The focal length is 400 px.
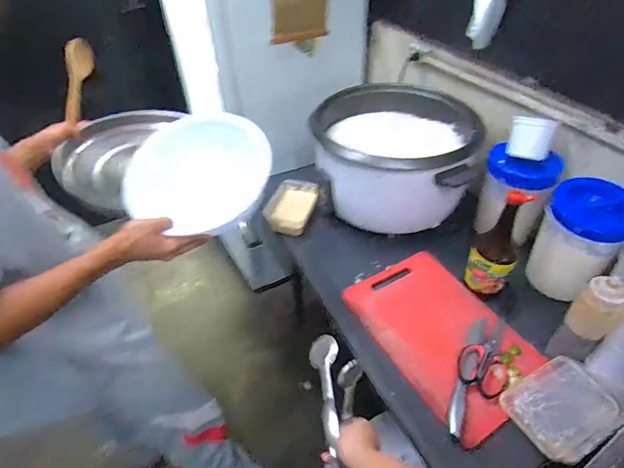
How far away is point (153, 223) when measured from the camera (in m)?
0.659

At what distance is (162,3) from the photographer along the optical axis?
5.017 ft

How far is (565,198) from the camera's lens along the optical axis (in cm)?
80.7

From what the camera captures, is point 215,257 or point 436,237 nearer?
point 436,237

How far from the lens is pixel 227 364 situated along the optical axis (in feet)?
5.381

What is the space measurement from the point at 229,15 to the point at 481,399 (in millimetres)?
1201

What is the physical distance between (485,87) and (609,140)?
343mm

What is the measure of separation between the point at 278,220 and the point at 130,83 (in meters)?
1.103

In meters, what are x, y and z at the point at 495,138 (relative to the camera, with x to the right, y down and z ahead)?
(0.535, -0.279, 1.119)

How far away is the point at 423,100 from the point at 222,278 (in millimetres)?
1301

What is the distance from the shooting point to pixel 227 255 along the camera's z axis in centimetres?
197.0

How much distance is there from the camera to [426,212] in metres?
0.991

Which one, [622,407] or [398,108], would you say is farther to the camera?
[398,108]

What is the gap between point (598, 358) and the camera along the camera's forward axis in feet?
2.300

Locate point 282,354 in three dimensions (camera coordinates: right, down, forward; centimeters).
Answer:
(-11.7, 49.7, 164.7)

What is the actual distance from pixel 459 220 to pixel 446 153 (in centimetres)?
24.0

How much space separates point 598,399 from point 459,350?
241 millimetres

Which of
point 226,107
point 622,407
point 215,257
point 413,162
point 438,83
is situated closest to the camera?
point 622,407

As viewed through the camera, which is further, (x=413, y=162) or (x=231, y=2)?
(x=231, y=2)

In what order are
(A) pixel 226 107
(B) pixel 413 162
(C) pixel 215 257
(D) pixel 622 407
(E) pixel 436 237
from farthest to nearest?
(C) pixel 215 257, (A) pixel 226 107, (E) pixel 436 237, (B) pixel 413 162, (D) pixel 622 407

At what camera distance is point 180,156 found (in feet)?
2.431

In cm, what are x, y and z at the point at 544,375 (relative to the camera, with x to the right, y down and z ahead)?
(42.6, 25.7, 70.5)

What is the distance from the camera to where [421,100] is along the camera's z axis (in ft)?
3.862
